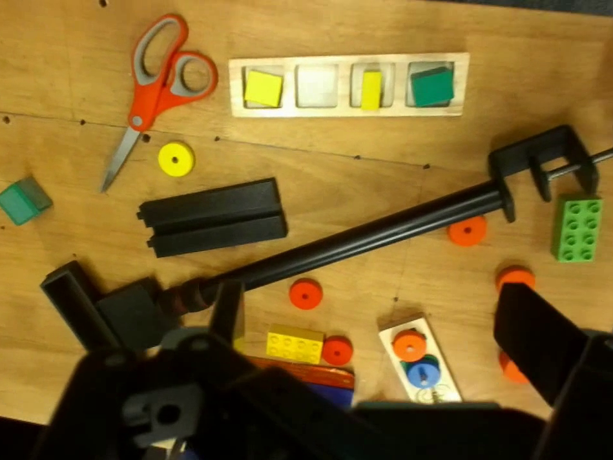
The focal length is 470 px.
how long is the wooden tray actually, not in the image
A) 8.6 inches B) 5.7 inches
A) 8.6 inches
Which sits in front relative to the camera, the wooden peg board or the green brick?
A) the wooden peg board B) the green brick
B) the green brick
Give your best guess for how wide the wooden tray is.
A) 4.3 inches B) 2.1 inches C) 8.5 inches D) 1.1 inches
B) 2.1 inches
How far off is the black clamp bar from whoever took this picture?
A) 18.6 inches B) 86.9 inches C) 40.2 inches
A) 18.6 inches
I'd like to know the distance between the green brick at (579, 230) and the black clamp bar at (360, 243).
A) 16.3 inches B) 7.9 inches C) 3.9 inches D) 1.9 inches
B) 7.9 inches
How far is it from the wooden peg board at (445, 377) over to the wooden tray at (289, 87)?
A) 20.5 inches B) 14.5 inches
B) 14.5 inches
